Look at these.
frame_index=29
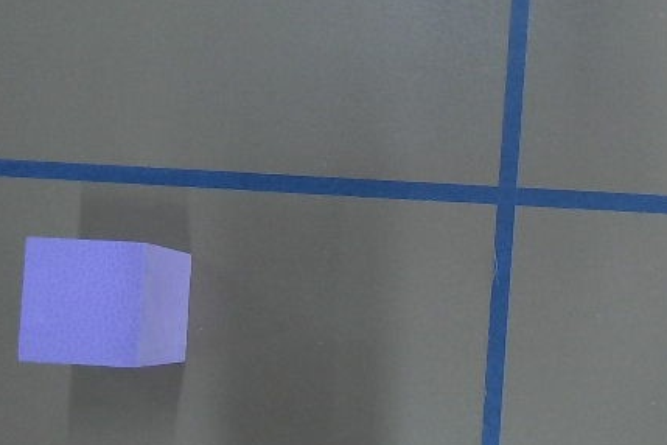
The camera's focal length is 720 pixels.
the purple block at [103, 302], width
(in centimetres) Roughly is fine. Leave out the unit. 8
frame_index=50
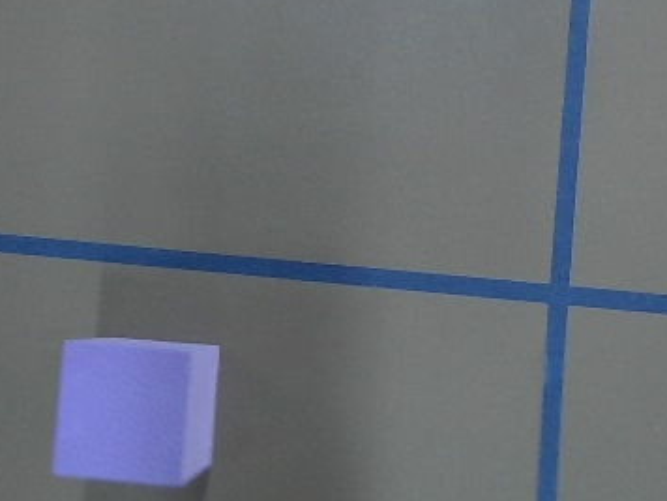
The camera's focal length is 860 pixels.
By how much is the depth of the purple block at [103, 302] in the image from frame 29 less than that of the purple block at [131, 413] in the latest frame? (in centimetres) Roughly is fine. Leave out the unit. 5
